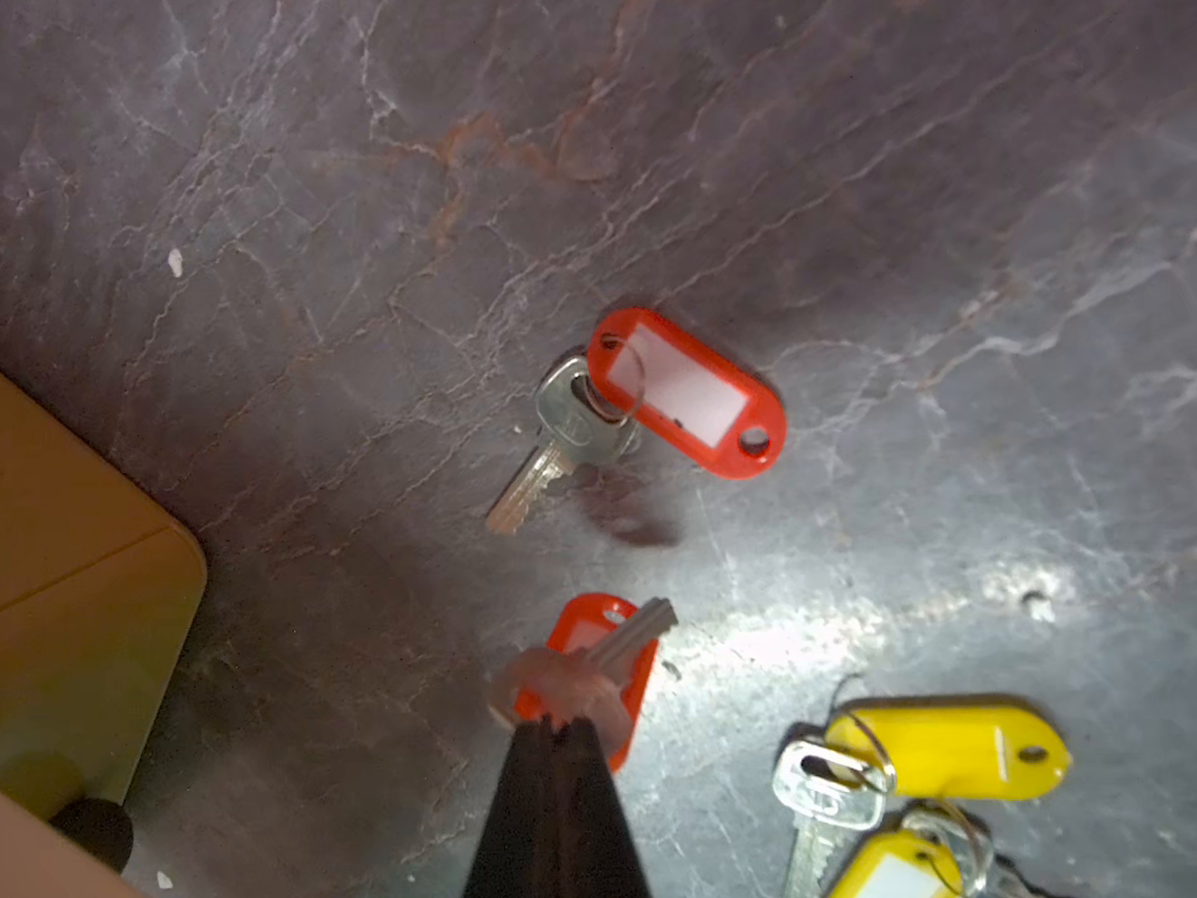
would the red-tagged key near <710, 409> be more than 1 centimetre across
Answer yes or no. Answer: Yes.
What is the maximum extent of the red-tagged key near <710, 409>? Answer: Approximately 4.9 centimetres.
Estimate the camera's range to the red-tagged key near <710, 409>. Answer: Approximately 13.9 centimetres.
